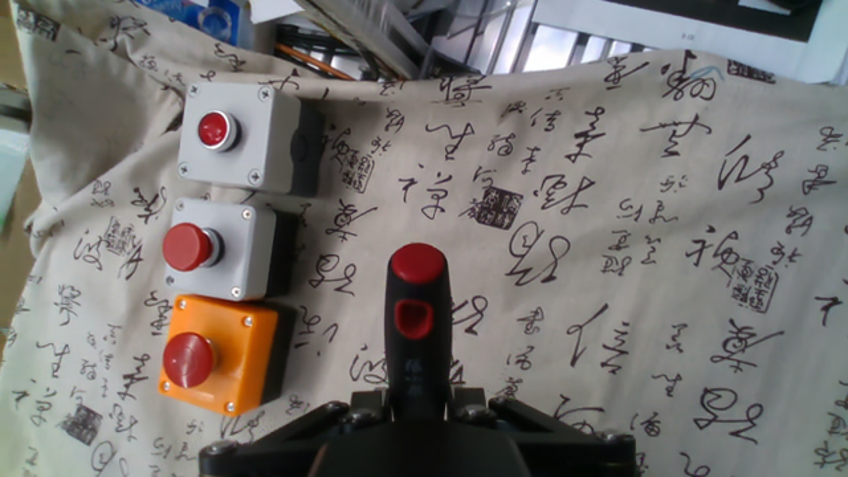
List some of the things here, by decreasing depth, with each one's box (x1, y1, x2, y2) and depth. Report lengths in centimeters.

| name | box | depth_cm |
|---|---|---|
| orange push button box | [159, 295, 292, 416] | 45.1 |
| white paper | [534, 0, 848, 82] | 40.5 |

